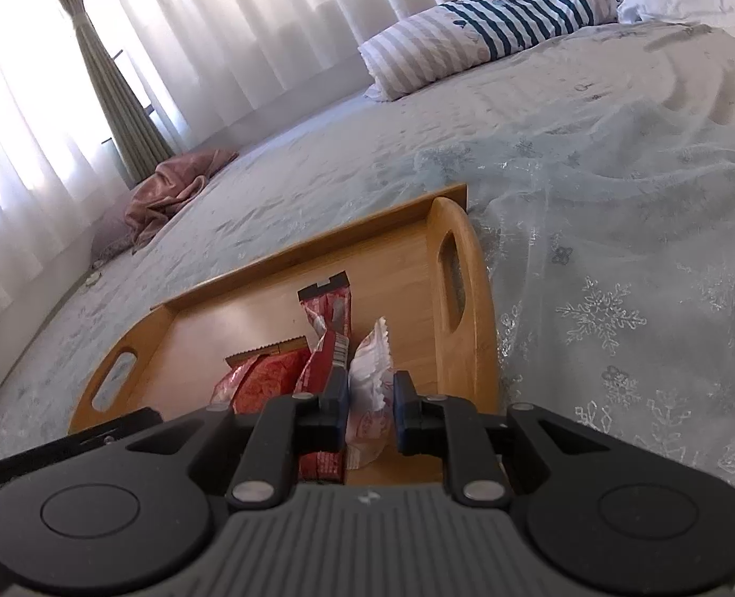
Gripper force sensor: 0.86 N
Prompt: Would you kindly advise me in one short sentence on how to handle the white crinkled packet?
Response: Grip it gently so that the thin wrapper doesn't tear or get crushed.

Prompt: between the white crinkled packet at pixel [370, 369] and the stick packet at pixel [330, 311] which is further from camera
Response: Comparing the stick packet at pixel [330, 311] and the white crinkled packet at pixel [370, 369], the more distant object is the stick packet.

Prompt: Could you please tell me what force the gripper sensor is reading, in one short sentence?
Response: The gripper force sensor reads 0.86 N.

Prompt: Tell me the distance between the white crinkled packet at pixel [370, 369] and the stick packet at pixel [330, 311].
Response: The direct distance between the white crinkled packet at pixel [370, 369] and the stick packet at pixel [330, 311] works out to 10.4 cm.

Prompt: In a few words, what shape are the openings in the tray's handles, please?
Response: Elongated ovals

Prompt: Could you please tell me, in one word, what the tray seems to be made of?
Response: Wood

